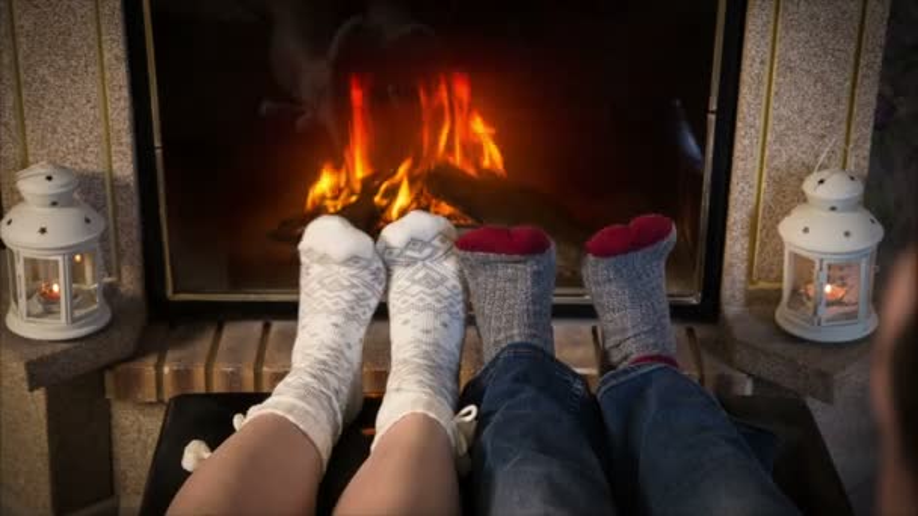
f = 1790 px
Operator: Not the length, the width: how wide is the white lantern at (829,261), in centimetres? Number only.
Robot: 11.4
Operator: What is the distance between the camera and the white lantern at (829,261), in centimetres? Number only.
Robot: 226.7
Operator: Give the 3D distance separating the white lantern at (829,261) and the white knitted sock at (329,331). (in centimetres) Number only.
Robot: 64.2
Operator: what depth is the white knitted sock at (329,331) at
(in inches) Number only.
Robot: 84.4
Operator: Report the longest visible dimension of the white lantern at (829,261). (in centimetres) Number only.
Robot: 21.9
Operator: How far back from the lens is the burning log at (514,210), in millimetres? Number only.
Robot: 2434
